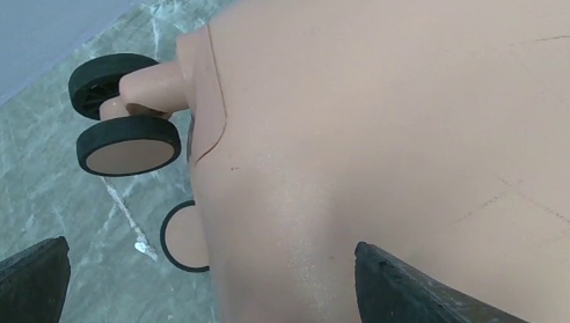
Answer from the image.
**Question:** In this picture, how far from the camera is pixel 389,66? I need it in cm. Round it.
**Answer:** Roughly 21 cm

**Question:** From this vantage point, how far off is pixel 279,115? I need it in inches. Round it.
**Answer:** Roughly 8 in

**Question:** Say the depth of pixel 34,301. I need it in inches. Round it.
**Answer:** Roughly 5 in

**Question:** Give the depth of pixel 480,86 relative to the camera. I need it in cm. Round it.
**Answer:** Roughly 20 cm

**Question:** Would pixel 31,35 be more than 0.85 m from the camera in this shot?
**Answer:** Nope

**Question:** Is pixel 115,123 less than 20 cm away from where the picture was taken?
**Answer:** Nope

